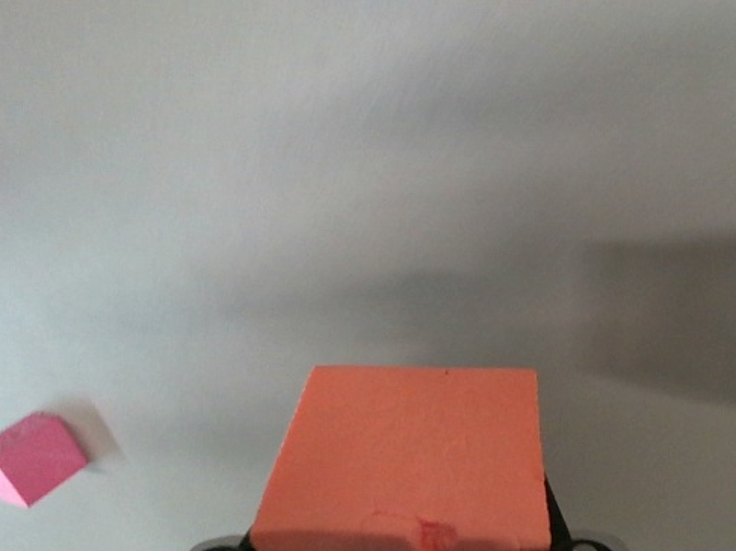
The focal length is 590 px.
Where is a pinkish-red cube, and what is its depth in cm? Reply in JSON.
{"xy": [29, 459], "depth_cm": 54.0}
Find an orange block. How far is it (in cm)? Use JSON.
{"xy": [408, 450], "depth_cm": 13.3}
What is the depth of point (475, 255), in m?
0.257
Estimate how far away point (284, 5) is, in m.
0.246
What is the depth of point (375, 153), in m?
0.258
